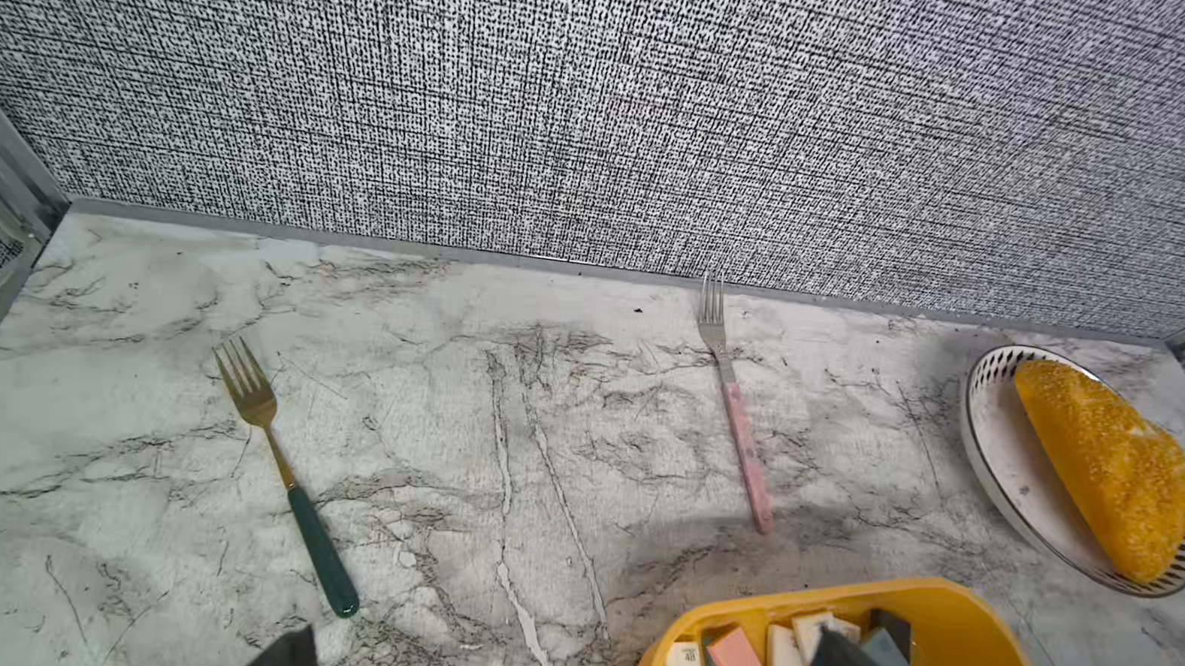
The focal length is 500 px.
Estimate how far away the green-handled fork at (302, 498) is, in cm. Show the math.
Physical size ≈ 19.7 cm
Edge pixels: (228, 343), (356, 611)
Apparent size = √((356 − 228)² + (611 − 343)²) = 297 px
Depth = focal length × physical size ÷ apparent size = 500 × 19.7 ÷ 297 = 33.2 cm
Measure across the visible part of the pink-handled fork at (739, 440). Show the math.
Physical size ≈ 21.4 cm
Edge pixels: (703, 275), (759, 531)
Apparent size = √((759 − 703)² + (531 − 275)²) = 262 px
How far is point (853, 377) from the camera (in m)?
0.450
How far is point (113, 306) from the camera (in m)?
0.355
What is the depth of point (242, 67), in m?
0.342
